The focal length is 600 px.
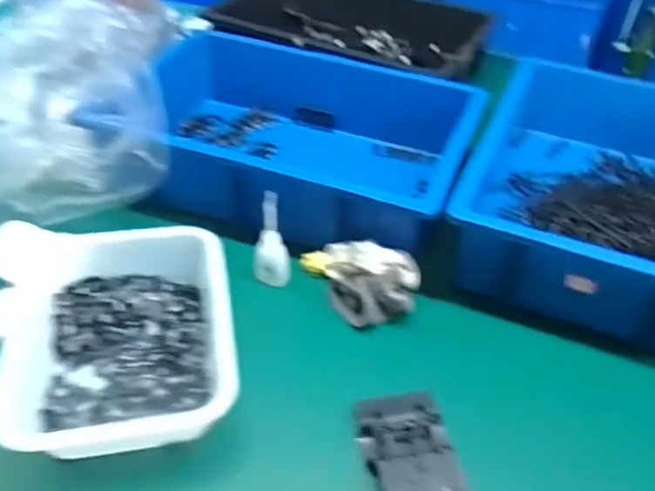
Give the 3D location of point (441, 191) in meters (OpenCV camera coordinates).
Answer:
(0.119, -0.056, 0.632)

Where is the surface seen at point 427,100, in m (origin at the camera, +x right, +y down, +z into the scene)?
(0.153, -0.221, 0.932)

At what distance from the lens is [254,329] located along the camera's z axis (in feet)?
2.097

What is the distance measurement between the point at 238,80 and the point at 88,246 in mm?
414

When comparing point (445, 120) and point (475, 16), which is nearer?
point (445, 120)

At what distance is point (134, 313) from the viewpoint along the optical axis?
61.5 centimetres

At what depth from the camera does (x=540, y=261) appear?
60.1 centimetres

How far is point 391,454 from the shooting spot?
494 millimetres

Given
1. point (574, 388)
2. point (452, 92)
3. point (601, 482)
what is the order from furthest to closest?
point (452, 92) → point (574, 388) → point (601, 482)

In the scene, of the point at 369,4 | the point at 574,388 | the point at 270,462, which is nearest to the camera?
the point at 270,462

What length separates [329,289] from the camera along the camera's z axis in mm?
657

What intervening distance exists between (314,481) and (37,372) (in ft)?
0.876

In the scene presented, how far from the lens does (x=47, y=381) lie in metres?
0.544

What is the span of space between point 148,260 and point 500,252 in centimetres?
37.5

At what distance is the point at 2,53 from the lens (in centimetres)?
63.5

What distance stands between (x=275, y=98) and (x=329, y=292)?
17.25 inches

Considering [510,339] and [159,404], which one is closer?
[159,404]

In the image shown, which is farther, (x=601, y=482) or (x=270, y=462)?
(x=601, y=482)

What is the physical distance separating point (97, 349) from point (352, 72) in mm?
586

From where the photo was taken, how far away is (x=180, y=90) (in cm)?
92.2

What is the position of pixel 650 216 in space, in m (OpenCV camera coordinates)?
(0.383, -0.034, 0.710)

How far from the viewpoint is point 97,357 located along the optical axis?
1.882ft

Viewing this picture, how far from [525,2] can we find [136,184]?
174.4 centimetres
